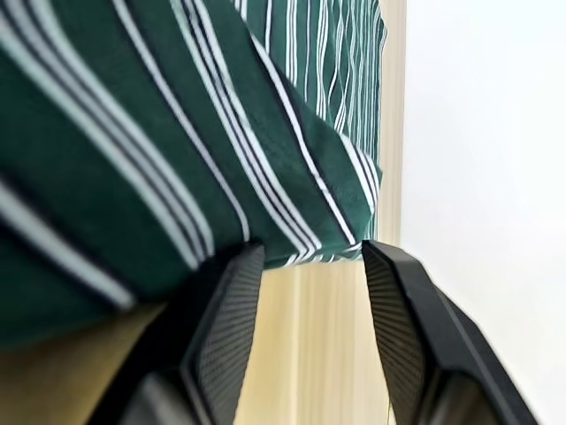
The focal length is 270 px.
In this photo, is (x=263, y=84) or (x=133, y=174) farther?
(x=263, y=84)

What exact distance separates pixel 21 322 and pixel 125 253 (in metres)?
0.025

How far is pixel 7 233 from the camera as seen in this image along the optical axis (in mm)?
55

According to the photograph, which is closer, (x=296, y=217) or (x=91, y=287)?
(x=91, y=287)

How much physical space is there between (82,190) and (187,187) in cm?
2.7

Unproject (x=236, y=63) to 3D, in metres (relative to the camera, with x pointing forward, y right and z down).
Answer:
(0.092, -0.017, -0.056)

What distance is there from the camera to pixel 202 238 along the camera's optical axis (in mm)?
88

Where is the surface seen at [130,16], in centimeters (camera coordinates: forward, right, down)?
(6.8, -4.0, -5.4)

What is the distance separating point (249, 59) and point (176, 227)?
0.210ft

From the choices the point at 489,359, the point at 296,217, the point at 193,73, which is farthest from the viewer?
the point at 296,217

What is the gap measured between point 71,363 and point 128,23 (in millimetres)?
86

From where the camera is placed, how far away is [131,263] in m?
0.075

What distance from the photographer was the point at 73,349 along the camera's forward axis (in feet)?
0.213

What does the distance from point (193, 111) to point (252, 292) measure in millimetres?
61

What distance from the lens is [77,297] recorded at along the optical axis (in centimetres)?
6.3

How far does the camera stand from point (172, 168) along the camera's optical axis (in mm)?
82

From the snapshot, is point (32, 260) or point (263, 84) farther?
point (263, 84)

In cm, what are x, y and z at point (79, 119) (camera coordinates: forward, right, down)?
(6.3, -4.9, -2.5)

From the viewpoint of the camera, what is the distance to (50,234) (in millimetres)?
61

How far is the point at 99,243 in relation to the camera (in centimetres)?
6.9

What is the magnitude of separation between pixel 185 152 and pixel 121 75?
0.024 meters

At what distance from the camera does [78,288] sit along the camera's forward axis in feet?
0.209

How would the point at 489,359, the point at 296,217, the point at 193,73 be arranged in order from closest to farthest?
the point at 489,359, the point at 193,73, the point at 296,217
